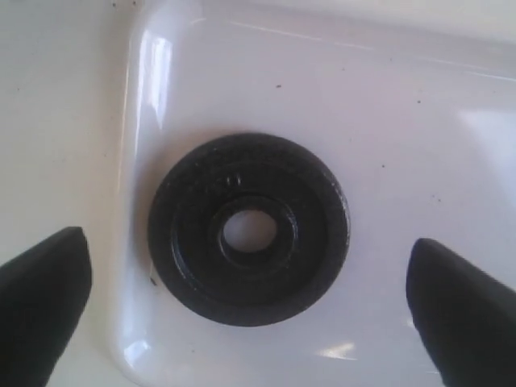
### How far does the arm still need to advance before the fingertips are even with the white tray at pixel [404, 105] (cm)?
8.0 cm

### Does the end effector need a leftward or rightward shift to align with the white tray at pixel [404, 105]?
Right

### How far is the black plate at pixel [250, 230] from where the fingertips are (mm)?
67 mm

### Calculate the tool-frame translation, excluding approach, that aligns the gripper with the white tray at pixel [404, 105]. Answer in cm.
Right 6.9 cm; up 3.8 cm

